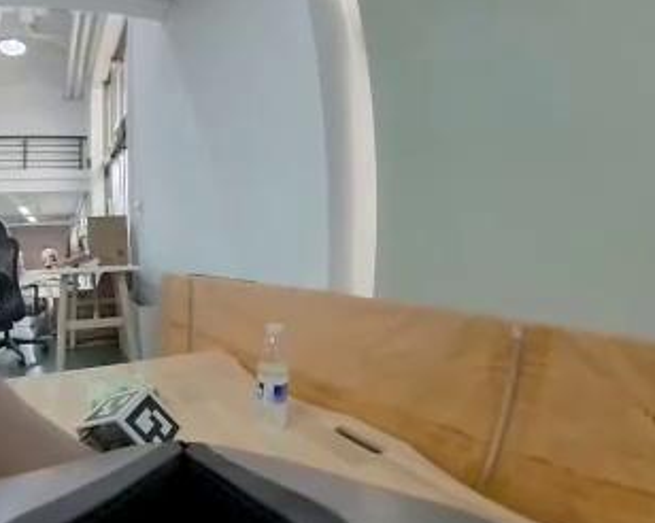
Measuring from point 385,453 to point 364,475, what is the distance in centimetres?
8.3

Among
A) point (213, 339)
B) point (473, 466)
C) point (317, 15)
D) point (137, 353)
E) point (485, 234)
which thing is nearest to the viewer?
point (473, 466)

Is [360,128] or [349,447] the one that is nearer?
[349,447]

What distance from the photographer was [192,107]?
145.7 cm

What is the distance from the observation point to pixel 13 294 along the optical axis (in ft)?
5.20

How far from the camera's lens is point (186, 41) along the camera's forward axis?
4.890 feet

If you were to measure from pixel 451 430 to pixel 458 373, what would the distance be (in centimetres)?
10.9

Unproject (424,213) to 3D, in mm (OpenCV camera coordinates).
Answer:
(248, -121, 870)

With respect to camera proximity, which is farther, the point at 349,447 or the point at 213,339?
the point at 213,339

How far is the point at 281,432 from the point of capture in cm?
62.2

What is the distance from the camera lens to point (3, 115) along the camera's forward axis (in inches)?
153.06

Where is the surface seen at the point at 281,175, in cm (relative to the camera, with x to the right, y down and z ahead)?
(-12.9, -26.4, 98.6)

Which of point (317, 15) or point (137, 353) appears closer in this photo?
point (317, 15)

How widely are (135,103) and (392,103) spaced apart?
8.288 ft

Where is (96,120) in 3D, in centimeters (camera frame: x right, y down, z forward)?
(-406.2, -286.4, 477.3)

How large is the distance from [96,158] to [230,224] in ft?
17.94

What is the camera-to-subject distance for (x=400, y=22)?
86.5 centimetres

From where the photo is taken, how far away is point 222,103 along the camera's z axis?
1.23m

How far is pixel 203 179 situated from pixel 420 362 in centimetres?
120.3

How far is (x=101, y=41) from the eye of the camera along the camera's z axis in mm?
3940

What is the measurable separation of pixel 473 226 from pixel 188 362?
91.6cm

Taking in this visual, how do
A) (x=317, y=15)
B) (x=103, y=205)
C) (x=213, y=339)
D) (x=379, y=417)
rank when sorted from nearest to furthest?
1. (x=379, y=417)
2. (x=317, y=15)
3. (x=213, y=339)
4. (x=103, y=205)

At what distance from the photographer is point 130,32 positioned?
2499 millimetres
